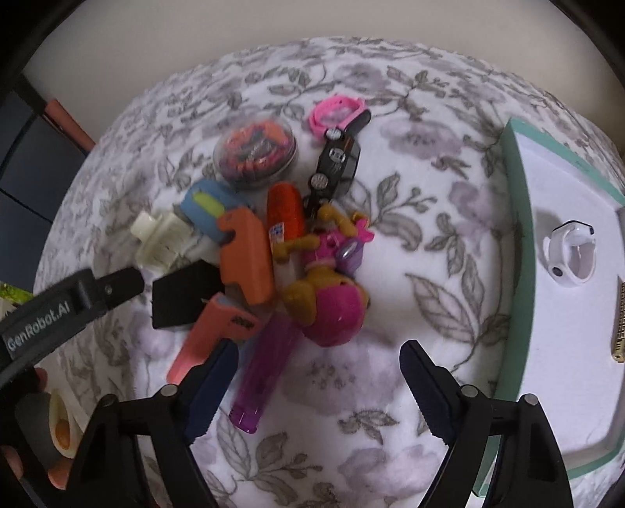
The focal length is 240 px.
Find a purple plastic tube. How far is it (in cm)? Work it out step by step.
Position in the image: (278, 337)
Edge pixels: (248, 364), (278, 379)
Apparent size = √((278 − 248)² + (379 − 364)²) = 34 px
True size ≈ 2.0 cm
Distance = focal length × true size ÷ apparent size = 240 × 2.0 ÷ 34 = 14.1 cm
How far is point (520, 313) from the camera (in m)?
0.106
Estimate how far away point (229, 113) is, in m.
0.233
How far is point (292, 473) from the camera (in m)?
0.118
